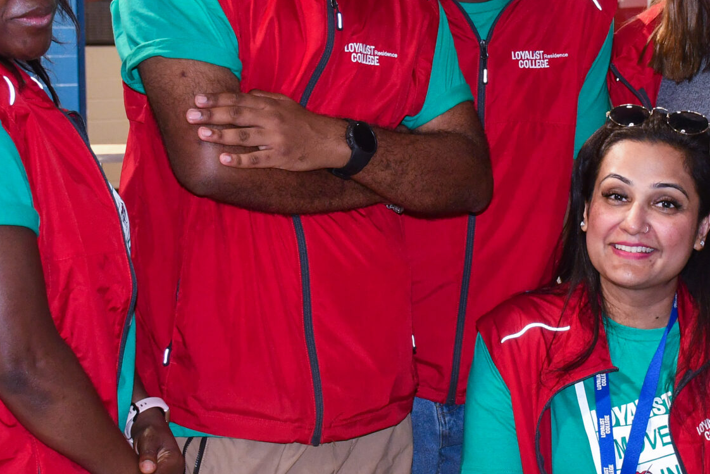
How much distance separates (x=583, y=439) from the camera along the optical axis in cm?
189

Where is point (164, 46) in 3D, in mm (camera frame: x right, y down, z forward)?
(-253, -254, 1659)

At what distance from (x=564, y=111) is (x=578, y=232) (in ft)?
0.85

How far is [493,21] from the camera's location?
2198mm

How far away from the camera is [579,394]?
6.23 ft

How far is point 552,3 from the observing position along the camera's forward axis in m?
2.20

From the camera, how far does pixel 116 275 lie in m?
1.49

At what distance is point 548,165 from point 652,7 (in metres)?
0.36

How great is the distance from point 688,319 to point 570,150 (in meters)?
0.40

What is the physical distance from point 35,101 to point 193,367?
48 centimetres

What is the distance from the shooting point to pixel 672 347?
1.91 metres

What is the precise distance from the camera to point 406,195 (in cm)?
175

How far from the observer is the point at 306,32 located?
5.80 feet

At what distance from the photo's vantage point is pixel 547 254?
215 centimetres

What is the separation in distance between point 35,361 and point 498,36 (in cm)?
110

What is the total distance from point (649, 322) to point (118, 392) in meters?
0.85

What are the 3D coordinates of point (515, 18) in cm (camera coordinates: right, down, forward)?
(28, -39, 217)

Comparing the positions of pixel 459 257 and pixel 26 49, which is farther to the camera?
pixel 459 257

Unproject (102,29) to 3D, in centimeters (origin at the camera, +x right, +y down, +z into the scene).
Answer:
(-203, -167, 1006)

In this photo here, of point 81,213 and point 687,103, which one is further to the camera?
point 687,103

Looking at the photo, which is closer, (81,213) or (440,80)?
(81,213)
